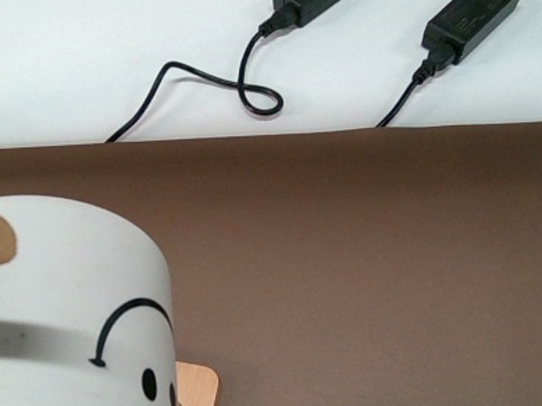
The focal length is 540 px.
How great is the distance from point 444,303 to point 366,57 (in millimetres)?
278

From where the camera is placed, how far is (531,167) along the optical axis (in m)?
0.50

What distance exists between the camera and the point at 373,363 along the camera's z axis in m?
0.41

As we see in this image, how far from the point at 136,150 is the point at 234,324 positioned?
20.1 cm

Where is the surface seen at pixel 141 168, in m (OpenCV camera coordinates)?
(-0.123, -0.032, 0.506)

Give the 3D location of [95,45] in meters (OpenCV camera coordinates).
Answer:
(-0.196, -0.175, 0.601)

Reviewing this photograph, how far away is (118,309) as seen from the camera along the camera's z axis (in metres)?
0.15

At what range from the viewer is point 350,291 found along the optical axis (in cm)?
43.8

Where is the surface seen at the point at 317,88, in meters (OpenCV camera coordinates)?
(0.046, -0.115, 0.563)

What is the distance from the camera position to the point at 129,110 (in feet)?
1.81

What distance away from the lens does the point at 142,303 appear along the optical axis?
15.5cm

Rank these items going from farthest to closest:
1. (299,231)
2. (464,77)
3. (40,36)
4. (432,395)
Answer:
(40,36) → (464,77) → (299,231) → (432,395)

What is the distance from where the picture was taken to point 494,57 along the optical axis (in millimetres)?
581

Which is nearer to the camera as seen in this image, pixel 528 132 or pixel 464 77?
pixel 528 132

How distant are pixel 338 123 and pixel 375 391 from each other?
26.1 cm

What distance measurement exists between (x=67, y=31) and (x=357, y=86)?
333mm

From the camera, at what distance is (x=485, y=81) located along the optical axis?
0.56m

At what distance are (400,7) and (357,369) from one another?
0.41 metres

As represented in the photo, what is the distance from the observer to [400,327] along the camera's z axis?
422 mm

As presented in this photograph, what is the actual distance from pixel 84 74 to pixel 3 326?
50.2 centimetres

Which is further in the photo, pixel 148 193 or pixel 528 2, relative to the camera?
pixel 528 2

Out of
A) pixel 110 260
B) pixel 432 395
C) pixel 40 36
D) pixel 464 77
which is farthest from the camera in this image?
pixel 40 36

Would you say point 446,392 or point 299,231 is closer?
point 446,392
